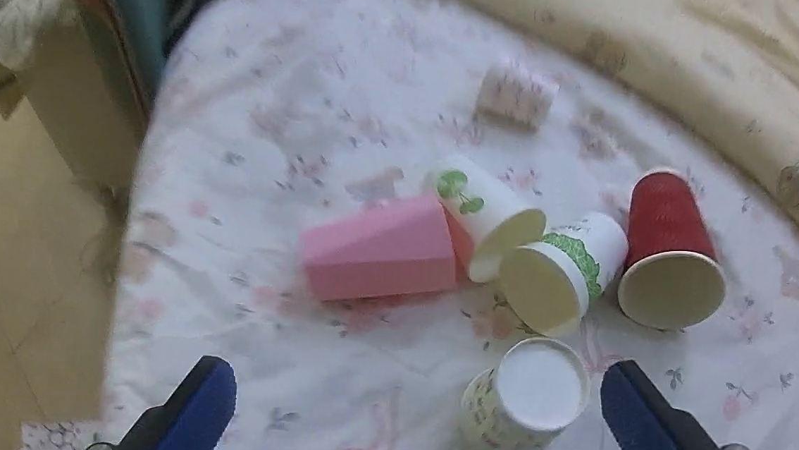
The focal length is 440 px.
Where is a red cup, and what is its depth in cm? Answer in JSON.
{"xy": [672, 252], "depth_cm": 26.1}
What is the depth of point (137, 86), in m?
0.418
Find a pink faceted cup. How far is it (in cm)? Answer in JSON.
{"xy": [380, 252], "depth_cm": 27.4}
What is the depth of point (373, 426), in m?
0.257
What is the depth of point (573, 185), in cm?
39.8
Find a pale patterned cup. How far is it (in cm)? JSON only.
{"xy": [521, 407], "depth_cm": 20.7}
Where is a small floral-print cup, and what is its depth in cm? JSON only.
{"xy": [513, 96], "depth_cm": 41.0}
